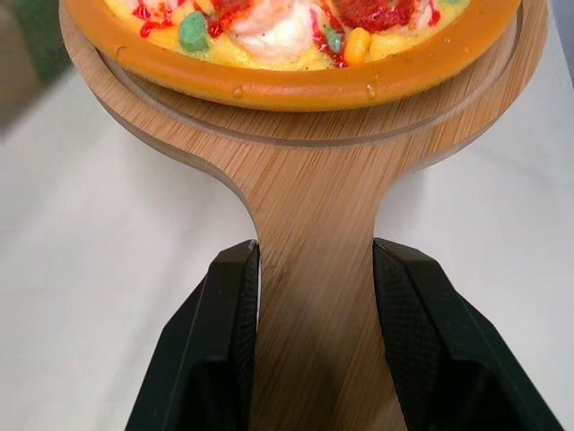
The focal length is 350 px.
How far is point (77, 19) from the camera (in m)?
0.112
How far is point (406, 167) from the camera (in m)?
0.106
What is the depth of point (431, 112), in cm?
11.1
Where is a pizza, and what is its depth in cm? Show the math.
Pixel: (273, 35)
Endpoints: (139, 35), (433, 35)
Size in the image = 433 − 139 = 294 px
True size ≈ 9.0 cm
Depth = focal length × true size / size in the image = 350 × 9.0 / 294 = 10.7 cm
